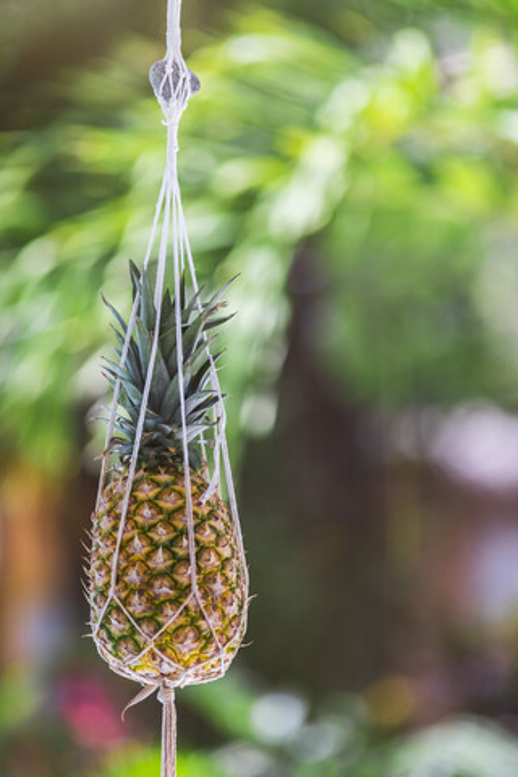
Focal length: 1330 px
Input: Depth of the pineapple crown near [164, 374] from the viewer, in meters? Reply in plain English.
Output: Measured from the camera, the pineapple crown near [164, 374] is 1.017 m away.
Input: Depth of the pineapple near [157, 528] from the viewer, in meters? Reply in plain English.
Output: Measured from the camera, the pineapple near [157, 528] is 0.957 m away.
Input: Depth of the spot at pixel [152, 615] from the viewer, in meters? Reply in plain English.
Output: Measured from the camera, the spot at pixel [152, 615] is 0.923 m away.
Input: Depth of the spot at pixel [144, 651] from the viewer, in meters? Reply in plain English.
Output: Measured from the camera, the spot at pixel [144, 651] is 0.895 m away.
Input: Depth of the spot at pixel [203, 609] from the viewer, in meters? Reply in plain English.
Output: Measured from the camera, the spot at pixel [203, 609] is 0.915 m away.
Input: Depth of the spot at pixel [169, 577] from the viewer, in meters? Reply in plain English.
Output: Measured from the camera, the spot at pixel [169, 577] is 0.933 m away.
